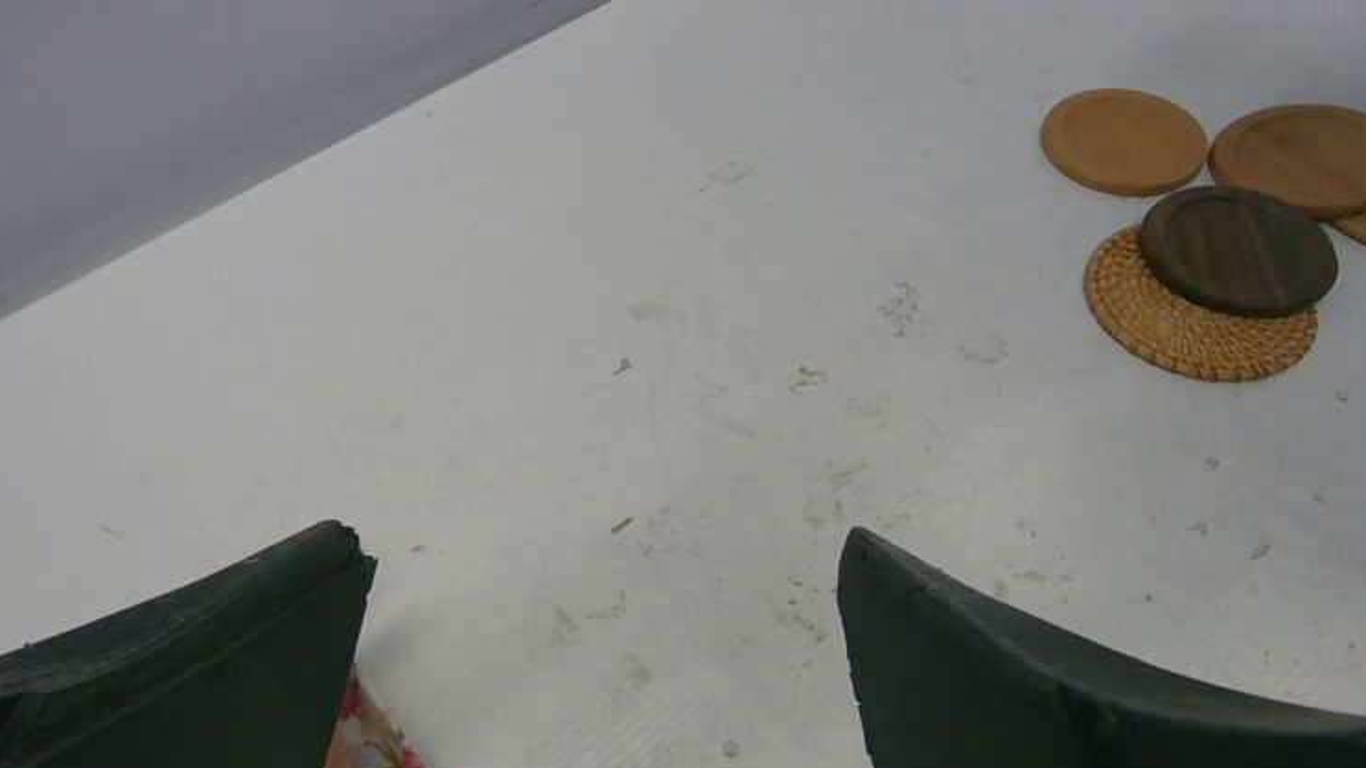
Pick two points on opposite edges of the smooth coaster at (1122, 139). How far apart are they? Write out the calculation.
Actual size ≈ 9.2 cm
Edges: (1041, 141), (1204, 141)
Apparent size = 1204 - 1041 = 163 px
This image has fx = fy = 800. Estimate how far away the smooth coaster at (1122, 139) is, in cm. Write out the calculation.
Depth = focal length × actual size / apparent size = 800 × 9.2 / 163 = 45.2 cm
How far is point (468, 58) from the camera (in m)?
0.590
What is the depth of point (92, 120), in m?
0.485
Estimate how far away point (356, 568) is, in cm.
14.5
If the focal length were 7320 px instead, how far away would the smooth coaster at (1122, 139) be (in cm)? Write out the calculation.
Depth = focal length × actual size / apparent size = 7320 × 9.2 / 163 = 413.2 cm
